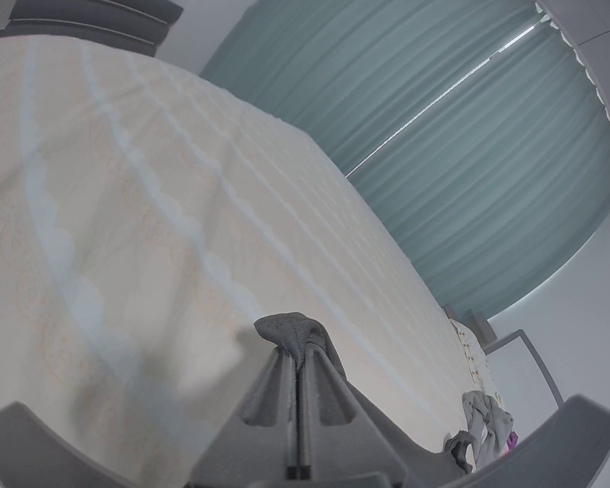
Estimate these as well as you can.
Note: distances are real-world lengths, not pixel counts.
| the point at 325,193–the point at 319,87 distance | 1210 millimetres |
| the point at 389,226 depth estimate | 1367 millimetres |
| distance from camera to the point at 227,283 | 125 millimetres |
